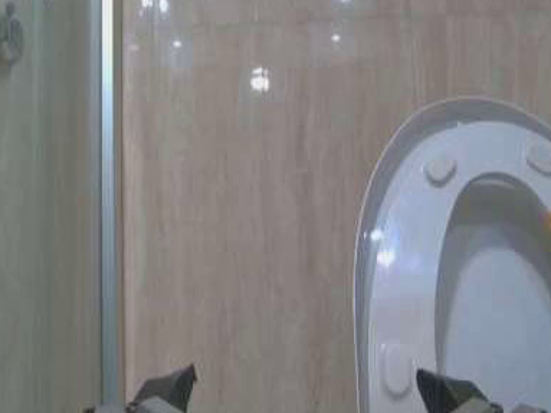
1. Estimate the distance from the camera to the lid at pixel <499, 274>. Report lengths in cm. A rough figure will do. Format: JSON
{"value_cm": 62}
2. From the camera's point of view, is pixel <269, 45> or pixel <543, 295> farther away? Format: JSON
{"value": "pixel <269, 45>"}
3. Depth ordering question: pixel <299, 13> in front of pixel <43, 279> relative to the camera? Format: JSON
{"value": false}
